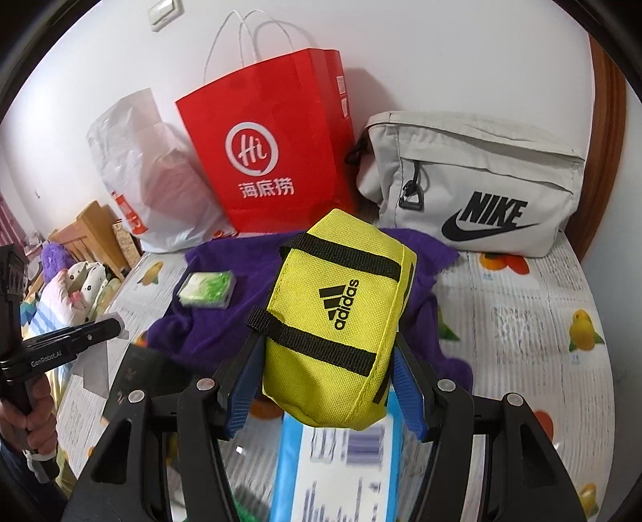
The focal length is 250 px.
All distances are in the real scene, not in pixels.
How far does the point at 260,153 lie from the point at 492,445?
36.5cm

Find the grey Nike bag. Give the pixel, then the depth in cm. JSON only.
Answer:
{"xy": [482, 189], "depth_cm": 24.1}

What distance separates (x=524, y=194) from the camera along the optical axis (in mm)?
224

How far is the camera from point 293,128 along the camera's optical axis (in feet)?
0.877

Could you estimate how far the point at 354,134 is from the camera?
1.146ft

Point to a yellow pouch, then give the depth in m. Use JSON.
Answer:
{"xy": [341, 321], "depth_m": 0.110}

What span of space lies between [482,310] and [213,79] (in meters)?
0.572

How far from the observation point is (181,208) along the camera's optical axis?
0.375 meters

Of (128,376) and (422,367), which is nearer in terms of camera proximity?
(422,367)

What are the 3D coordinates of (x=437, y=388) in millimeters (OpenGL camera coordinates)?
(38, -40, -72)

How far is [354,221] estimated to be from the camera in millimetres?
135

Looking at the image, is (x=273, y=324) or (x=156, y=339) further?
(x=156, y=339)

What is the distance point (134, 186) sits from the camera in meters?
0.300

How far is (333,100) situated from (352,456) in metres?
0.370

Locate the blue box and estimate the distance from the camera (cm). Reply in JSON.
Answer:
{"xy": [341, 462], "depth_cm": 13.2}

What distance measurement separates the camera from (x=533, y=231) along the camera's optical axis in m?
0.243

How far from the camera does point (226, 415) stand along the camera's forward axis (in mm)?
64

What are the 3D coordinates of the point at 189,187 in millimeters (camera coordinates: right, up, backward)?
(-245, 153, -377)

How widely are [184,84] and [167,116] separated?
0.091 meters

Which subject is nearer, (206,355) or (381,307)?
(381,307)
